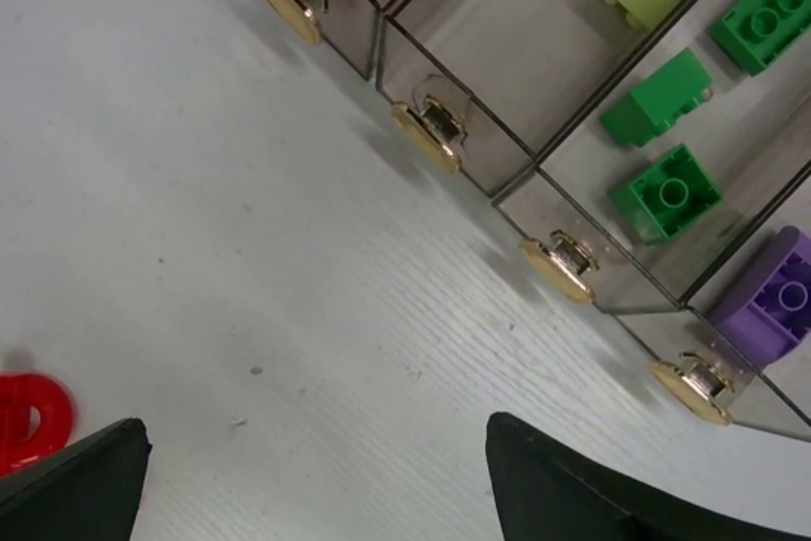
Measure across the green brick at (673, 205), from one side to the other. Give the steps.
True size ≈ 3.2 cm
Edge pixels: (647, 170), (689, 226)
Apparent size = sqrt((689 - 647)^2 + (226 - 170)^2) = 70 px
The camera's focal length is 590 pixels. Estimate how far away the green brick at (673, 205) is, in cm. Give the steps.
Distance from the camera = focal length * true size / apparent size = 590 * 3.2 / 70 = 27.0 cm
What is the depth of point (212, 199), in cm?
28.6
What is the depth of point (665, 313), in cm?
23.7
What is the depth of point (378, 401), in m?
0.29
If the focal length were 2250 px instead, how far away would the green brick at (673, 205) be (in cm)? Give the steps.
Distance from the camera = focal length * true size / apparent size = 2250 * 3.2 / 70 = 102.9 cm
